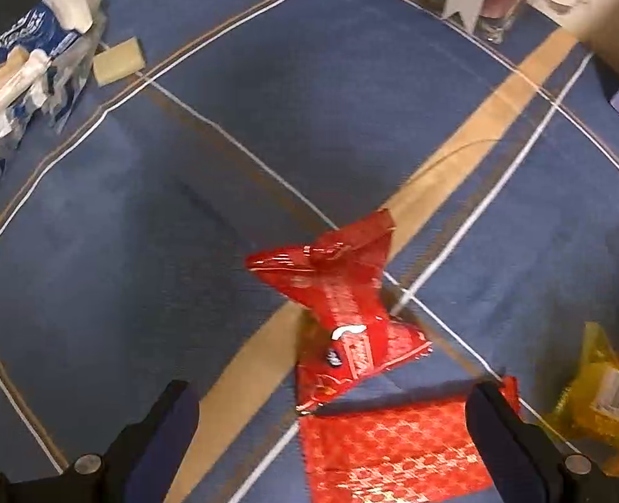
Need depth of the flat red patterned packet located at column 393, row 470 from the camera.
6 inches

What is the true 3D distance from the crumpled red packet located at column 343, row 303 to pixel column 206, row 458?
4 inches

